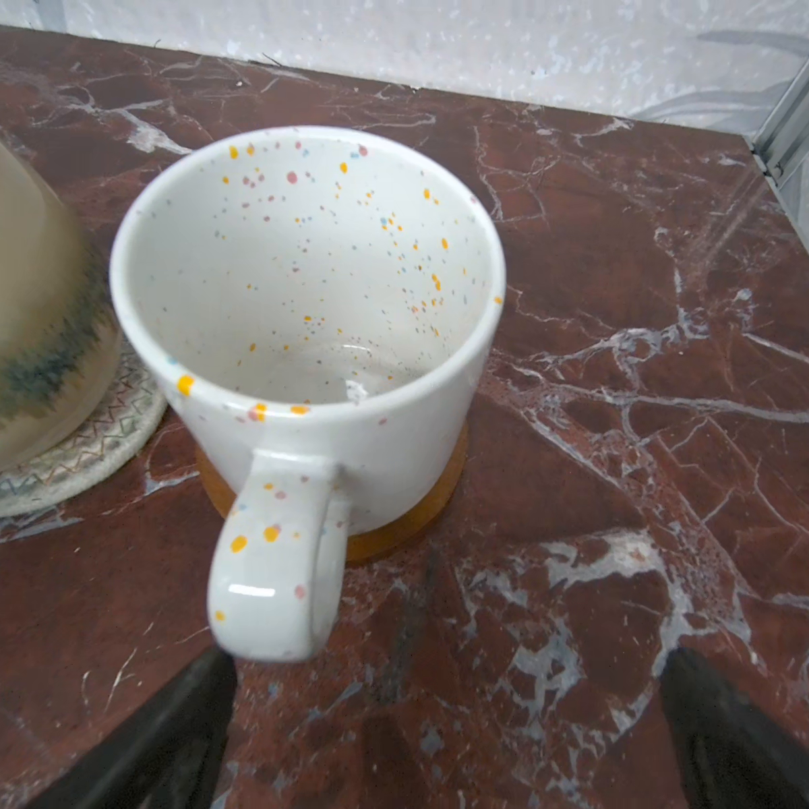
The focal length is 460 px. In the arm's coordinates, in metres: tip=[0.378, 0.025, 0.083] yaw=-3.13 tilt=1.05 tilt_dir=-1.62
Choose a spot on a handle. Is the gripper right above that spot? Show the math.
Handle: pixel (274, 554)
Going straight down, the gripper lands at: (409, 691)
Gap right in the image ≈ -0.031 m
Gap up in the image ≈ 0.014 m
Image right, in the arm's axes = (cos(yaw), sin(yaw)) = (cos(-3.13), sin(-3.13)) = (-1.000, -0.012)
Image up, in the arm's axes = (-sin(yaw), cos(yaw)) = (0.012, -1.000)
Move = gap right × image right + gap up × image up = -0.031 × (-1.000, -0.012) + 0.014 × (0.012, -1.000) = (0.031, -0.014) m
Target = tip + move = (0.378, 0.025) + (0.031, -0.014) = (0.409, 0.011) m
Distance to move = √(0.031² + (-0.014)²) = 0.034 m
Lined up (within 0.02 m)? 0.034 ≥ 0.02, so no
